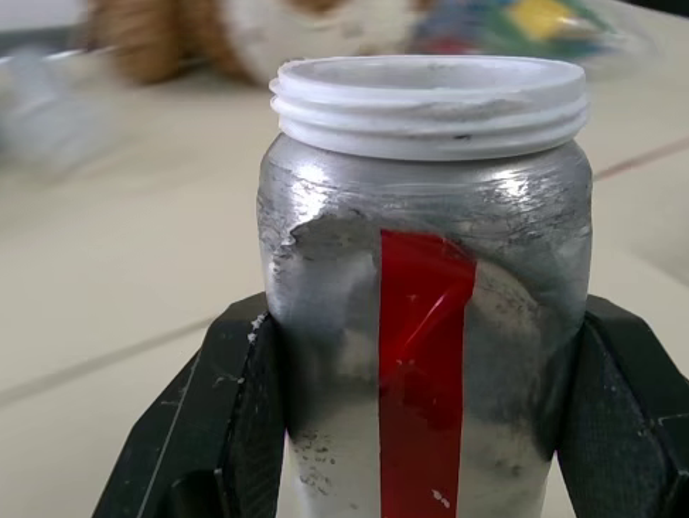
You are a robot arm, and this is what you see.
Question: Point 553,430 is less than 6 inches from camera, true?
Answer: Yes

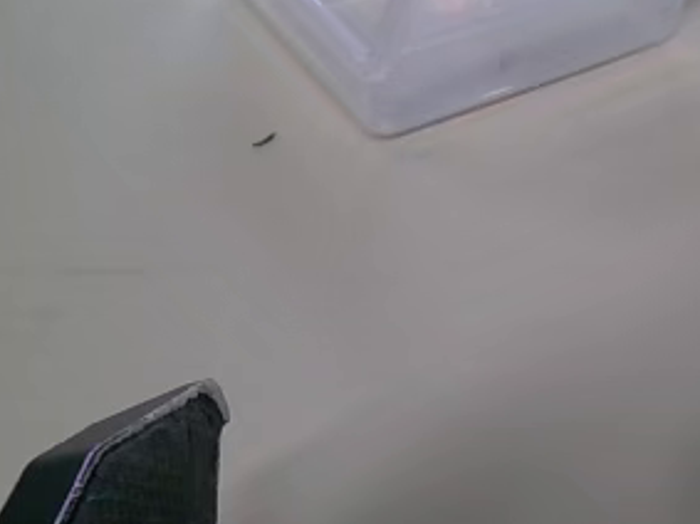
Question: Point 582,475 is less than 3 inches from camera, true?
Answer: No

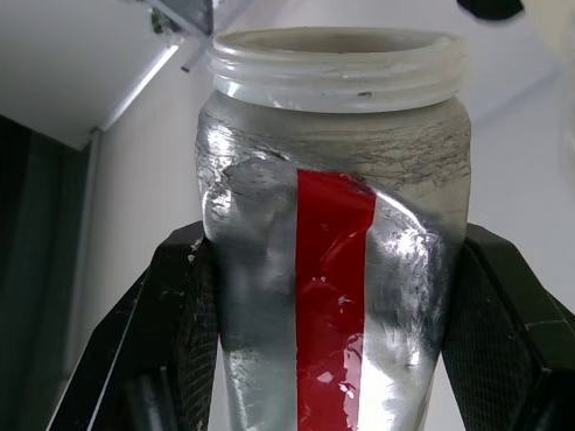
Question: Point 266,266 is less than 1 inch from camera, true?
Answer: No

